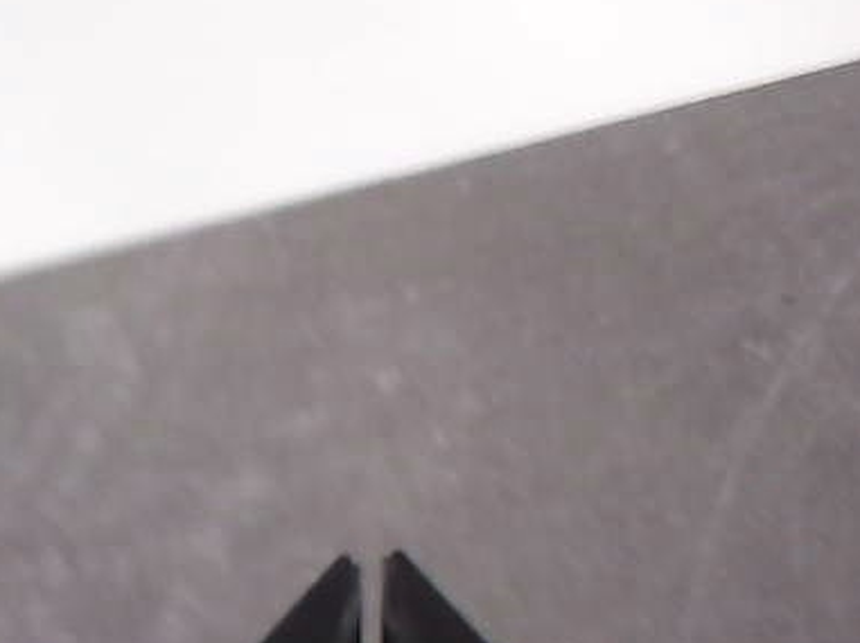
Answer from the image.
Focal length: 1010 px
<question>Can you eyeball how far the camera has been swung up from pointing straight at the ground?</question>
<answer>62 deg.</answer>
